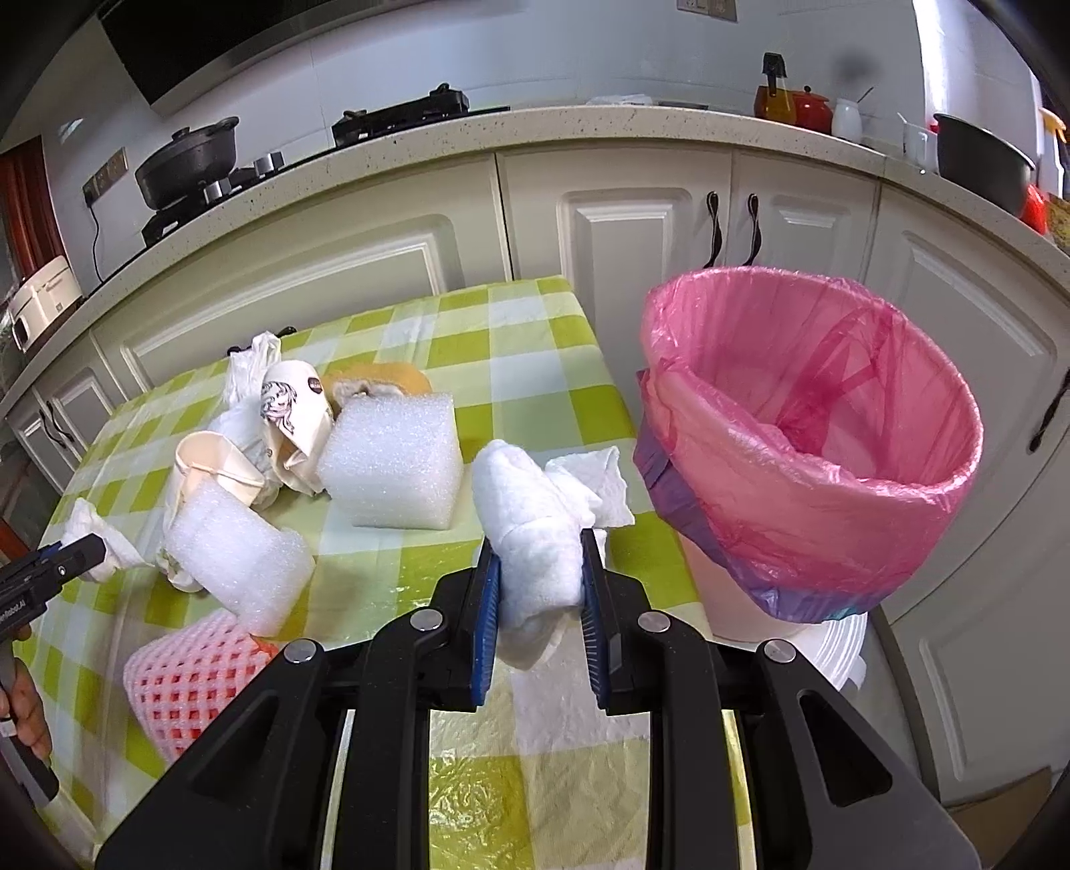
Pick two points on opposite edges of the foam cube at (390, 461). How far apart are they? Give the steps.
Real size ≈ 7.5 cm
Endpoints: (390, 396), (390, 527)
Size in pixels = 527 − 396 = 131 px
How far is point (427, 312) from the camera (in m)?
0.43
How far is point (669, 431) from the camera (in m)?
0.21
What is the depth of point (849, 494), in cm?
12.6
